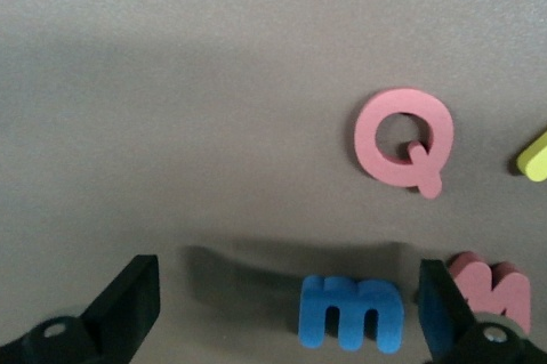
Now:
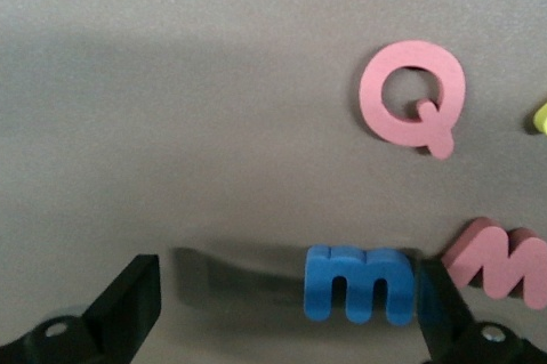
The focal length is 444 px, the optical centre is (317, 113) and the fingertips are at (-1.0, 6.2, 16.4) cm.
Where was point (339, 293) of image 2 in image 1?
[332, 323]
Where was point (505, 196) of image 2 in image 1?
[489, 233]
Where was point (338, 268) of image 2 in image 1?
[331, 298]
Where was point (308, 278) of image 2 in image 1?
[303, 306]
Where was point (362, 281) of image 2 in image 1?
[354, 311]
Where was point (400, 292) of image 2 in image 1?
[390, 322]
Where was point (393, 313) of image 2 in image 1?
[383, 341]
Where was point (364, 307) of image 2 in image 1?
[356, 336]
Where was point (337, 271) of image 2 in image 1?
[330, 301]
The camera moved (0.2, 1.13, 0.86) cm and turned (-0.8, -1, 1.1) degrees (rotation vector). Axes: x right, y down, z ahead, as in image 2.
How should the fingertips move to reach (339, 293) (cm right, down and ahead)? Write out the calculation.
Match in image 1: (332, 323)
Lens distortion: small
Corrected for the turn = (332, 323) rotated by (0.8, 1, -1.1) degrees = (344, 315)
Disparity in y = 315 - 293 = 22 px
Pixels from centre = 315 - 113 = 202 px
Depth = (focal length · move down - pixels from centre · move ahead) / disparity = (444 · 1.13 - 202 · 0.86) / 22 = (501.72 - 173.72) / 22 = 328 / 22 = 14.9 cm
Right of the camera = (x - centre x) · depth / focal length = (339 - 317) · 14.9 / 444 = 0.7 cm
Down from the camera = (y - centre y) · depth / focal length = (293 - 113) · 14.9 / 444 = 6.0 cm
Offset = (right, down, depth) - fingertips = (0.7, 6.0, 14.9) - (-1.0, 6.2, 16.4) = (1.7, -0.2, -1.5) cm
Would the fingertips close on that exact spot? yes
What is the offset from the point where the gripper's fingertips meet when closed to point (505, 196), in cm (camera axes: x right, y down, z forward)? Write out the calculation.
Match in image 1: (489, 233)
Lens distortion: small
Corrected for the turn = (489, 233) rotated by (0.8, 1, -1.1) degrees = (500, 224)
Disparity in y = 224 - 196 = 28 px
Pixels from centre = 224 - 113 = 111 px
Depth = (focal length · move down - pixels from centre · move ahead) / disparity = (444 · 1.13 - 111 · 0.86) / 28 = (501.72 - 95.46) / 28 = 406.26 / 28 = 14.5 cm
Right of the camera = (x - centre x) · depth / focal length = (505 - 317) · 14.5 / 444 = 6.1 cm
Down from the camera = (y - centre y) · depth / focal length = (196 - 113) · 14.5 / 444 = 2.7 cm
Offset = (right, down, depth) - fingertips = (6.1, 2.7, 14.5) - (-1.0, 6.2, 16.4) = (7.1, -3.5, -1.9) cm
Would the fingertips close on that exact spot? no
